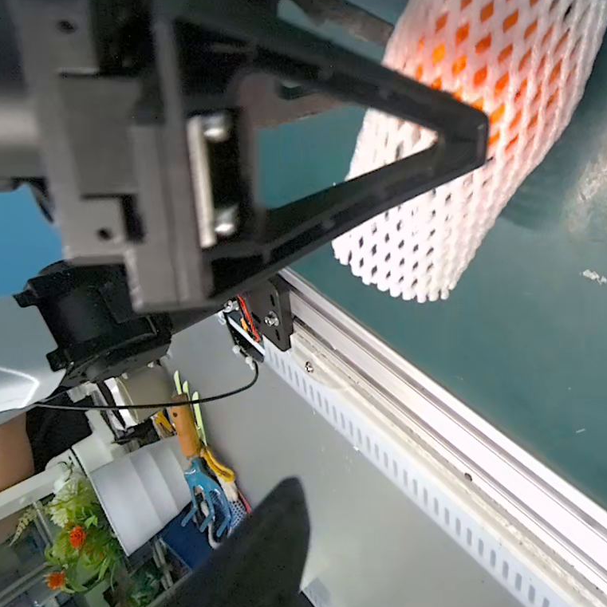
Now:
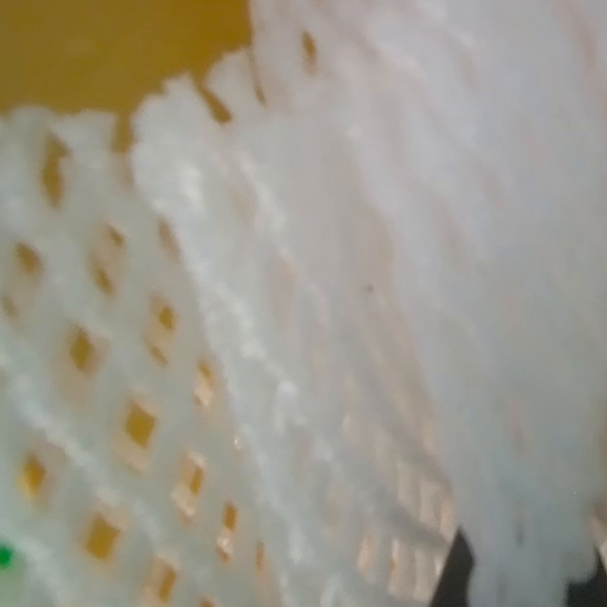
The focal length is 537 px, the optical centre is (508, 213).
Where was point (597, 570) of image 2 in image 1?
moved
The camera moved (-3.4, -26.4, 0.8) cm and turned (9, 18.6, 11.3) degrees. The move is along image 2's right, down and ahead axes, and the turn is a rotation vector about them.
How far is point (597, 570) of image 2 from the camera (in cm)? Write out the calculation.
In image 1: it moved, so can't triangulate
Depth ≈ 7.2 cm
